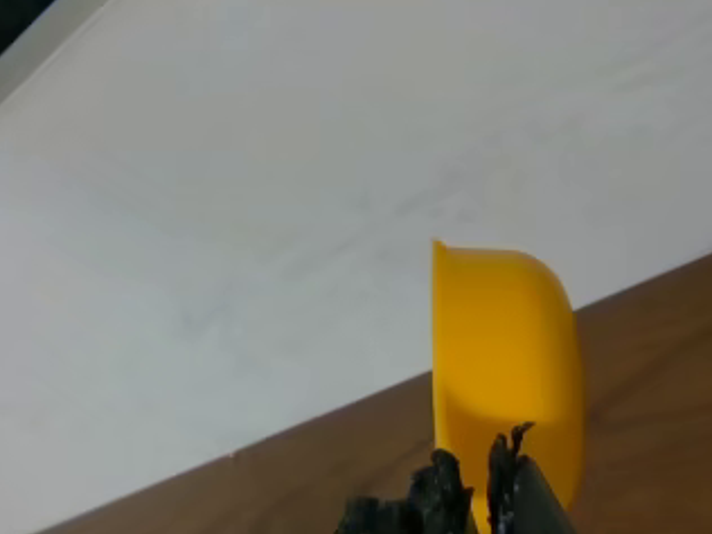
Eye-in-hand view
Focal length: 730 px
[request] What depth does the camera see pixel (x=255, y=309) at? In inches, please.
[reply] 23.8 inches
[request] How much farther from the viewer is pixel (x=316, y=149) than pixel (x=659, y=521)? In inches, please.
[reply] 4.9 inches
[request] Compared with pixel (x=221, y=431), is pixel (x=255, y=273) farther from the camera?
[reply] No
[request] Would you say pixel (x=604, y=95) lies more than 33 inches from where the camera is?
[reply] No
